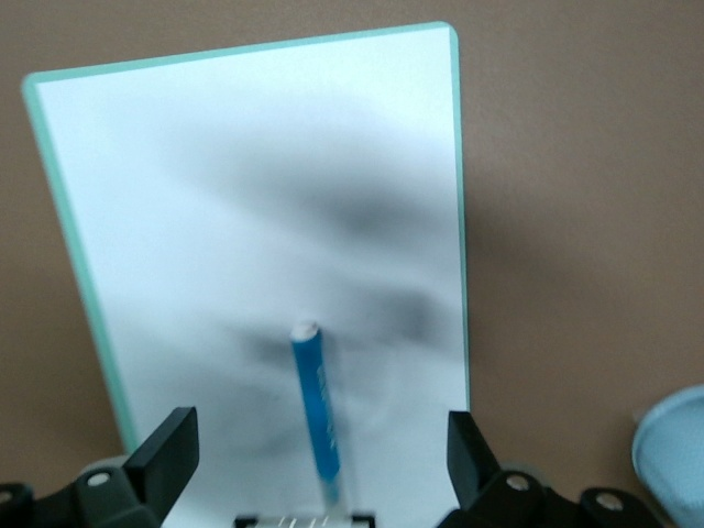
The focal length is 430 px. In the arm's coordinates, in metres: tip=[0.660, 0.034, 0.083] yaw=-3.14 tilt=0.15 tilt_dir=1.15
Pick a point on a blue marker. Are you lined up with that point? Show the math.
Blue marker: at (306, 340)
Spot straight below the gripper: (343, 332)
Error right in the image: about -0.020 m
Error up in the image: about 0.001 m
Image right, in the arm's axes = (cos(yaw), sin(yaw)) = (cos(-3.14), sin(-3.14)) = (-1.000, -0.002)
Image up, in the arm's axes = (-sin(yaw), cos(yaw)) = (0.002, -1.000)
Move = error right * image right + error up * image up = -0.020 * (-1.000, -0.002) + 0.001 * (0.002, -1.000) = (0.020, -0.001) m
Goal = tip + move = (0.660, 0.034) + (0.020, -0.001) = (0.680, 0.033) m
Distance to move = sqrt(0.020^2 + (-0.001)^2) = 0.02002 m
Lined up (within 0.02 m)? 0.02002 >= 0.02, so no
